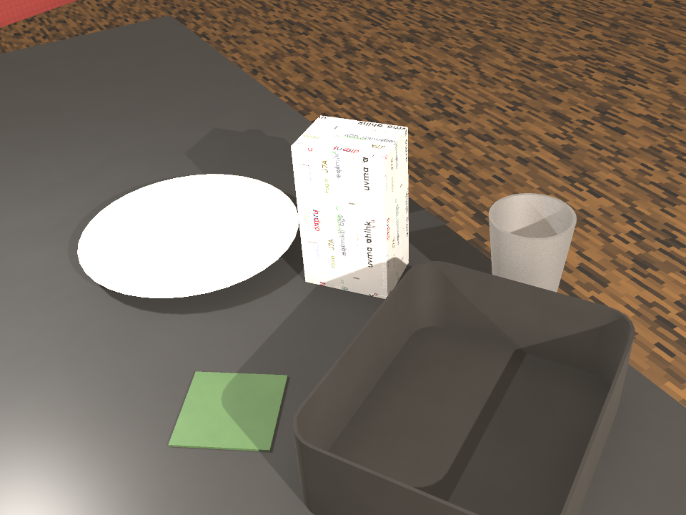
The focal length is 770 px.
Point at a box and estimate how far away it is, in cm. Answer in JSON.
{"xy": [353, 204], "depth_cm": 72.9}
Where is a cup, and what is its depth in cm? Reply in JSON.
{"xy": [530, 252], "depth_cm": 66.9}
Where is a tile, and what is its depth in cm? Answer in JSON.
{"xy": [230, 411], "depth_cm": 66.7}
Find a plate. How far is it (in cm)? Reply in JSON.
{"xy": [188, 236], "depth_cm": 88.9}
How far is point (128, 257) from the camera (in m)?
0.860
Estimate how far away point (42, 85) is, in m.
1.292
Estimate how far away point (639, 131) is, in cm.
249.5
